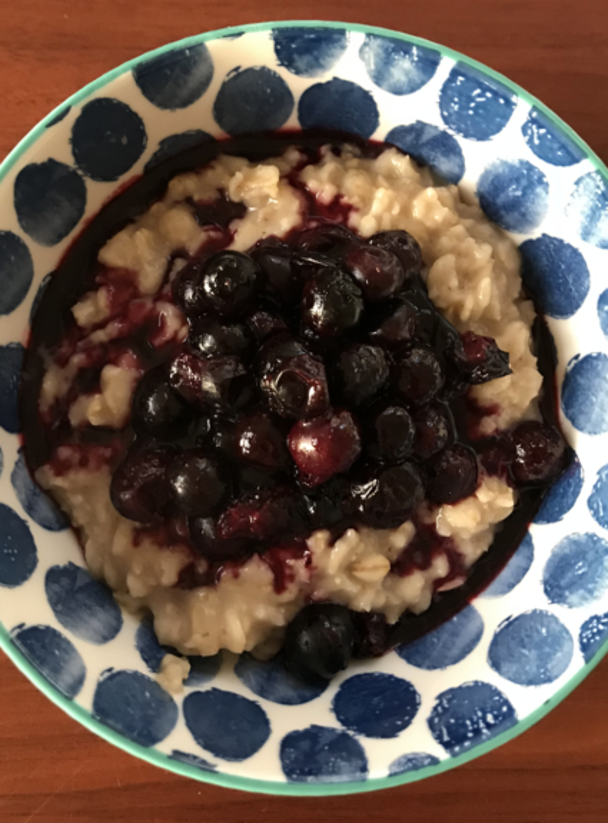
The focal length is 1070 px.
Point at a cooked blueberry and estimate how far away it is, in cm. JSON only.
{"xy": [265, 517], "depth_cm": 22.1}
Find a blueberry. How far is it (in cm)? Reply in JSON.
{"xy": [142, 484], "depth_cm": 22.5}
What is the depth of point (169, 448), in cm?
23.0
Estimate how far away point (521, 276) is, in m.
0.251
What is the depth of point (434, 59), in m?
0.226
